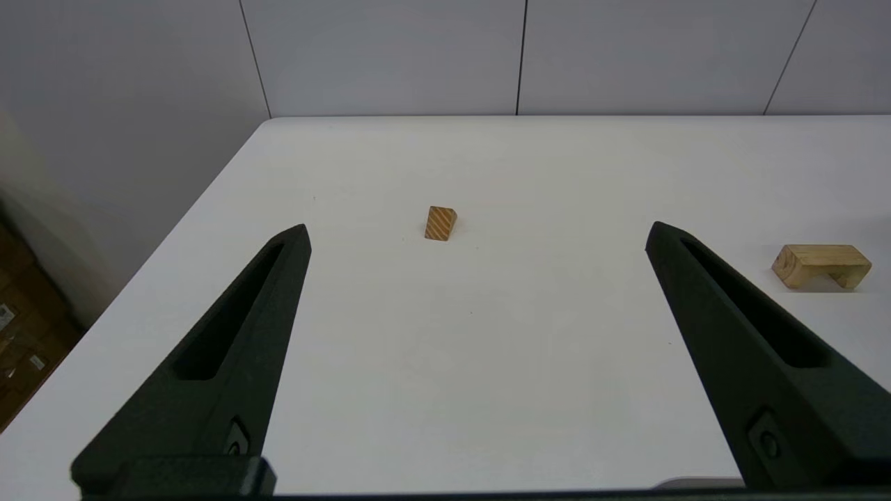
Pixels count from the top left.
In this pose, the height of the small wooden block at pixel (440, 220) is 2.1 centimeters.
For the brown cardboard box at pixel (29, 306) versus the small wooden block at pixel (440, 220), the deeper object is the brown cardboard box.
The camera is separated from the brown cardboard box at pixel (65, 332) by 105.3 centimeters.
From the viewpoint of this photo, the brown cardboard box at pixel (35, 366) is 98.4 centimeters away.
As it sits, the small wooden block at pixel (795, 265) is 3.3 centimeters tall.
